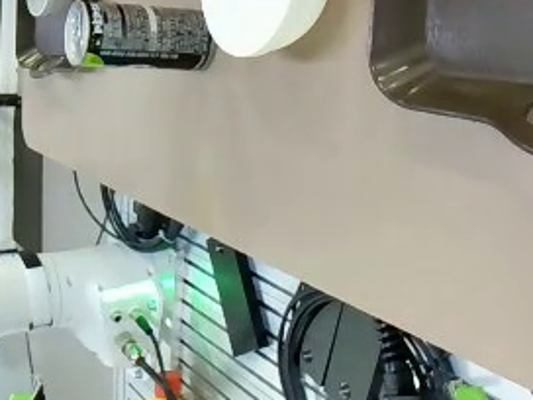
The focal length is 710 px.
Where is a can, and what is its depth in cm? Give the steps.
Pixel: (104, 34)
Edges: (138, 66), (140, 7)
Span in the image = sqrt((140 - 138)^2 + (66 - 7)^2) = 59 px
Physical span: about 4.7 cm
Depth = focal length * physical span / span in the image = 710 * 4.7 / 59 = 56.6 cm
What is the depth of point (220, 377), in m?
0.898
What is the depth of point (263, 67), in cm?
52.0
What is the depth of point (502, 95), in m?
0.327
